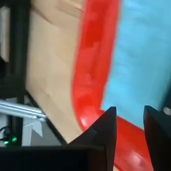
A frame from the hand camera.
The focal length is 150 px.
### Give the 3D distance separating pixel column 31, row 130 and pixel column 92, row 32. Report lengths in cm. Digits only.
33.9

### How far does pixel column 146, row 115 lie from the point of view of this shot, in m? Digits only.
0.086

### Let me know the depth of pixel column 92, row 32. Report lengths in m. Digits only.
0.181

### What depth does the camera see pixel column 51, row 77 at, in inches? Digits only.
11.7

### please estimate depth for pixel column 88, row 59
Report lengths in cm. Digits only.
19.4

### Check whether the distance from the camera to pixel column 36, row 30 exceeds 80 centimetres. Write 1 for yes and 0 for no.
0

